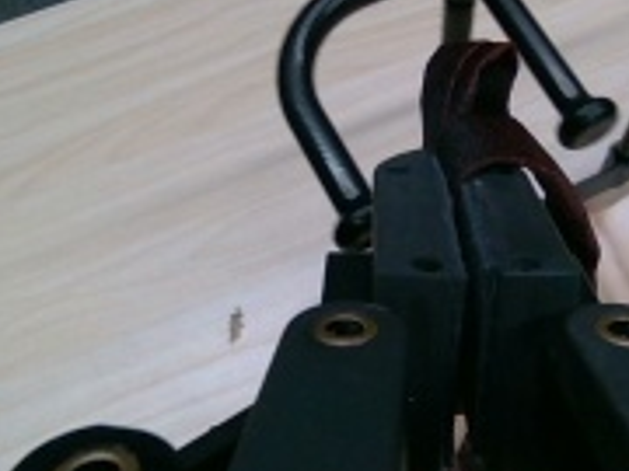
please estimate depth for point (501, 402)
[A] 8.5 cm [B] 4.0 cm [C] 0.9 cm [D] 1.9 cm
[A] 8.5 cm
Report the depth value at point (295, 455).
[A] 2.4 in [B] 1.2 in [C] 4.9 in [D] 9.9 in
[A] 2.4 in
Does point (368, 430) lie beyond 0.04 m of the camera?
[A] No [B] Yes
[B] Yes
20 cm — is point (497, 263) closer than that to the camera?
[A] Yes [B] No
[A] Yes
